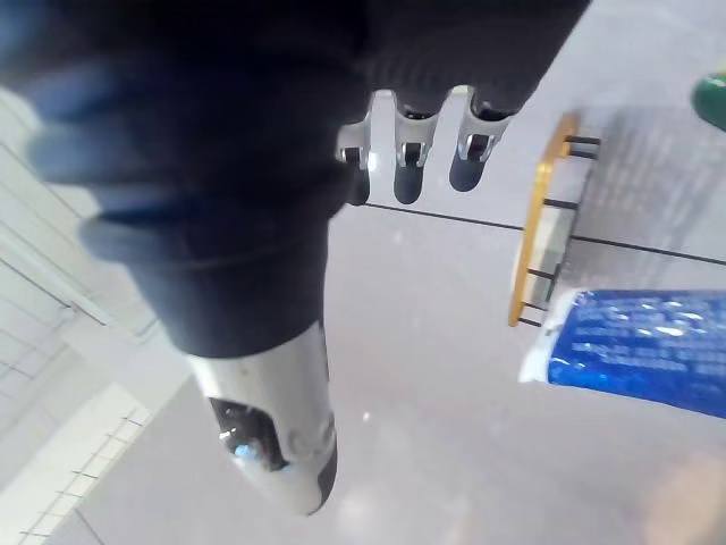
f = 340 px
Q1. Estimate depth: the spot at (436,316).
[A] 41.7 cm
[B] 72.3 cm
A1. B

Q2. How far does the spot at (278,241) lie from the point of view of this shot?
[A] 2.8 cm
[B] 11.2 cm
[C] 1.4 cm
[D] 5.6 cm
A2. D

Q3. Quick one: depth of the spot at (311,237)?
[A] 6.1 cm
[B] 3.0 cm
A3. A

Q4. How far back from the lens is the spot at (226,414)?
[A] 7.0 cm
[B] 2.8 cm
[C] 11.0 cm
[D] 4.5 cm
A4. A

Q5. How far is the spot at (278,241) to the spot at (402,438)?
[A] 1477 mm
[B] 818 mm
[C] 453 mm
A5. B

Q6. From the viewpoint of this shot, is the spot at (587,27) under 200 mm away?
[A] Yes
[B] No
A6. B

